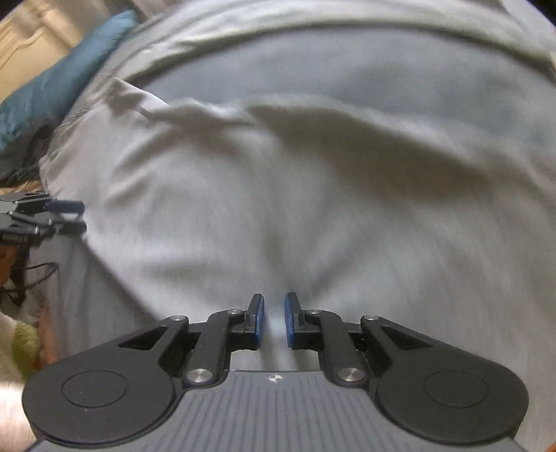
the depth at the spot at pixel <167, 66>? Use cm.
31.3 cm.
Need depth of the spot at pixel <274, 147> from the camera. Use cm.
17.5 cm.
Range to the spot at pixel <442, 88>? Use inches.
5.8 in.
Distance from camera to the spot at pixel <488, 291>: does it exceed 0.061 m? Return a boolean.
True
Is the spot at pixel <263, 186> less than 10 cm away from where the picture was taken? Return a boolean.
False
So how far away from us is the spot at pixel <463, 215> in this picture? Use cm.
11.7 cm.
